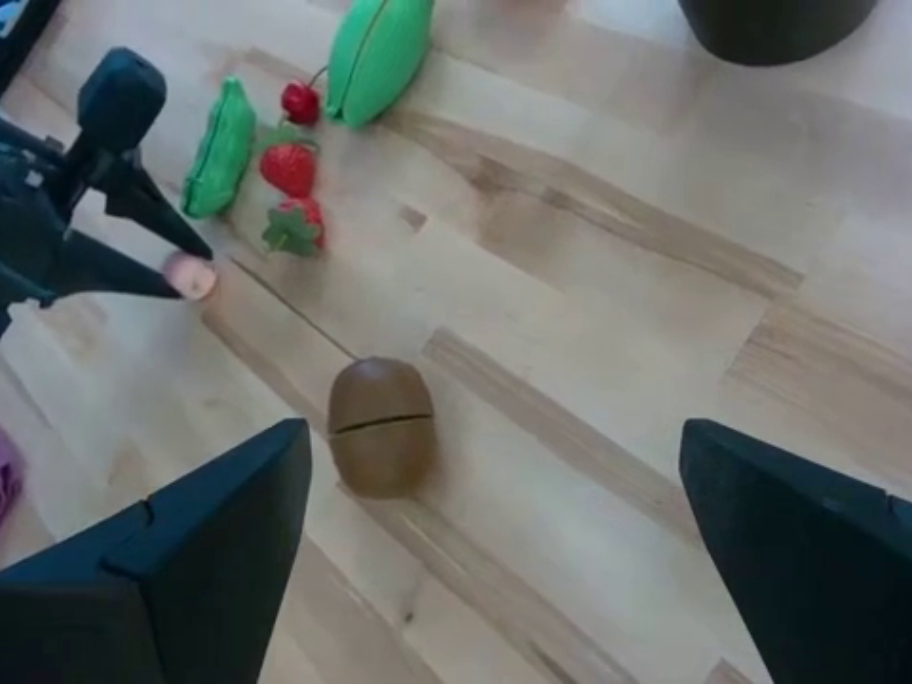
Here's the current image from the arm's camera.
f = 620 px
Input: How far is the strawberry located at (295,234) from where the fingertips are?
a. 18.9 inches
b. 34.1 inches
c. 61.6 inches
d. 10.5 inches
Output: d. 10.5 inches
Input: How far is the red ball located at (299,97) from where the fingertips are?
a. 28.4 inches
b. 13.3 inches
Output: b. 13.3 inches
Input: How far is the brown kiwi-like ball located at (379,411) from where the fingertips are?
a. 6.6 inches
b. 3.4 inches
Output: a. 6.6 inches
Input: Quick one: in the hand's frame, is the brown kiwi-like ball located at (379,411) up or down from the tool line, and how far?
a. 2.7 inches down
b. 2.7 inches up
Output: a. 2.7 inches down
